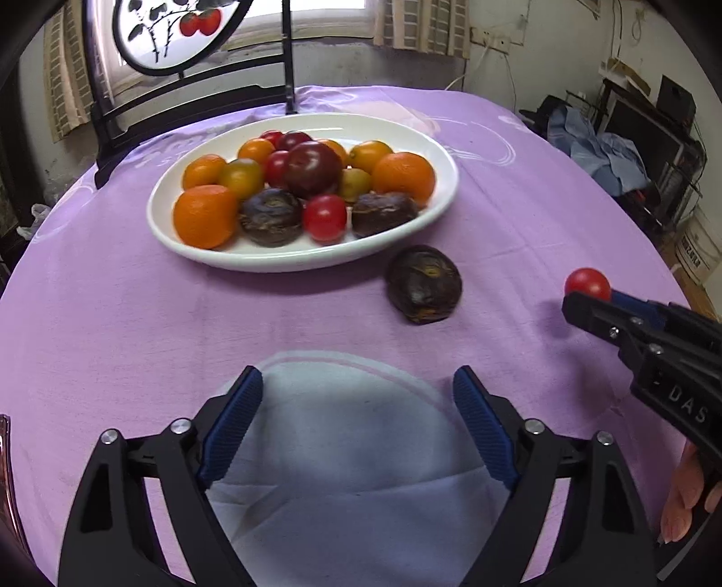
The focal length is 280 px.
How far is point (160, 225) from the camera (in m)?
0.150
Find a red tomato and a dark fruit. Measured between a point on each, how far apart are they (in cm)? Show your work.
Red tomato: pixel (324, 215), depth: about 15.5 cm
Dark fruit: pixel (422, 278), depth: about 14.0 cm
Gap across the image: about 6.5 cm
Depth gap = 15.5 - 14.0 = 1.5 cm
Distance = sqrt(gap across the image^2 + depth gap^2) = sqrt(6.5^2 + 1.5^2) = 6.7 cm
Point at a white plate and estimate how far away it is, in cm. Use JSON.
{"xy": [349, 129], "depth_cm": 27.2}
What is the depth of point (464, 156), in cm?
26.7
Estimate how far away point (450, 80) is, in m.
0.803
